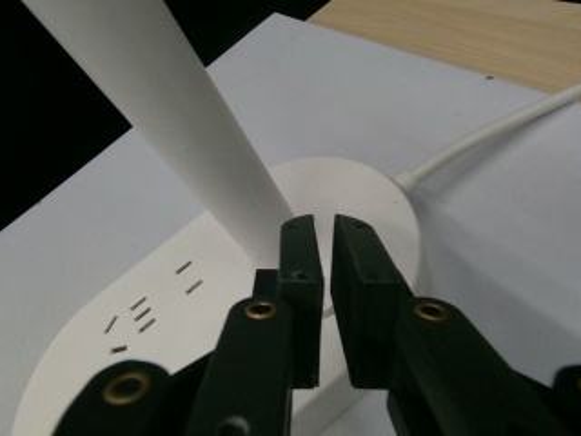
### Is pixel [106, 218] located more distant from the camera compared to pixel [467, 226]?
yes

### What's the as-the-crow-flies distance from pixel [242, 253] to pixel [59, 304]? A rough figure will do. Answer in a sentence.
My estimate is 0.14 m.

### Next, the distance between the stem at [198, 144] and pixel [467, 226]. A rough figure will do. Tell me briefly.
Around 0.12 m, point to point.

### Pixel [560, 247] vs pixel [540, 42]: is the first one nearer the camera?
yes

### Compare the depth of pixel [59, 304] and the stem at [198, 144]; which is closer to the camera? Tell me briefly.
Going with the stem at [198, 144].

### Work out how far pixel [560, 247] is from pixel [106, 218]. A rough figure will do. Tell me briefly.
~0.25 m

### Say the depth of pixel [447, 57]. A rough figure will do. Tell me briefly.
About 0.27 m.

